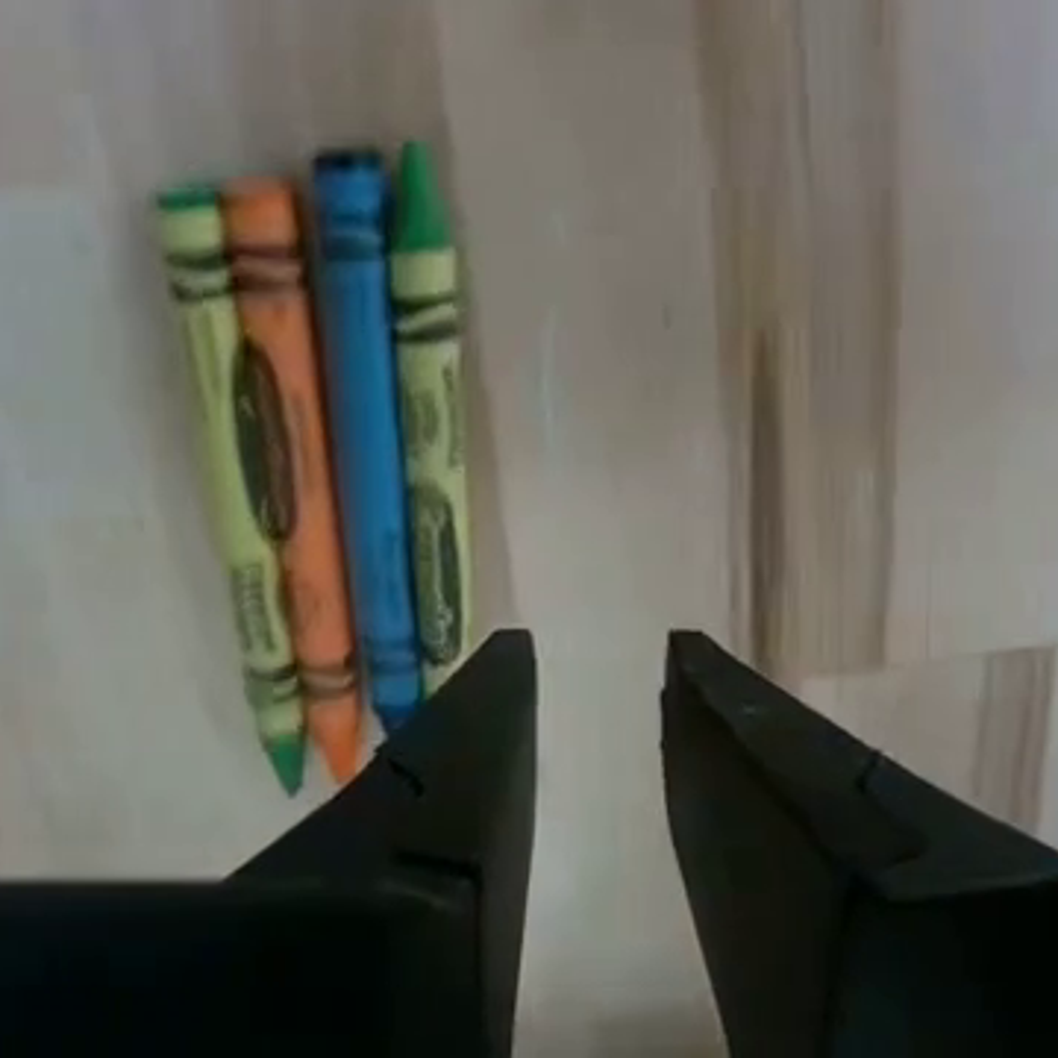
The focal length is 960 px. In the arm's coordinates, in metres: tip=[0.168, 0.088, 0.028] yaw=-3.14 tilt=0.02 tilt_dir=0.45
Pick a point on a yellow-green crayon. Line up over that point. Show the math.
Yellow-green crayon: at (233, 383)
Going straight down, the gripper lands at: (598, 555)
Offset right in the image ≈ -0.049 m
Offset up in the image ≈ 0.028 m
Image right, in the arm's axes = (cos(yaw), sin(yaw)) = (cos(-3.14), sin(-3.14)) = (-1.000, -0.002)
Image up, in the arm's axes = (-sin(yaw), cos(yaw)) = (0.002, -1.000)
Move = offset right × image right + offset up × image up = -0.049 × (-1.000, -0.002) + 0.028 × (0.002, -1.000) = (0.049, -0.028) m
Target = tip + move = (0.168, 0.088) + (0.049, -0.028) = (0.217, 0.060) m
Length of the move = √(0.049² + (-0.028)²) = 0.056 m
Lined up before the move (within 0.02 m)? 0.056 ≥ 0.02, so no
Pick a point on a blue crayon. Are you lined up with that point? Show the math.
Blue crayon: at (351, 186)
Going straight down, the gripper lands at: (598, 555)
Offset right in the image ≈ -0.032 m
Offset up in the image ≈ 0.053 m
Image right, in the arm's axes = (cos(yaw), sin(yaw)) = (cos(-3.14), sin(-3.14)) = (-1.000, -0.002)
Image up, in the arm's axes = (-sin(yaw), cos(yaw)) = (0.002, -1.000)
Move = offset right × image right + offset up × image up = -0.032 × (-1.000, -0.002) + 0.053 × (0.002, -1.000) = (0.032, -0.053) m
Target = tip + move = (0.168, 0.088) + (0.032, -0.053) = (0.200, 0.035) m
Length of the move = √(0.032² + (-0.053)²) = 0.062 m
Lined up (within 0.02 m)? 0.062 ≥ 0.02, so no
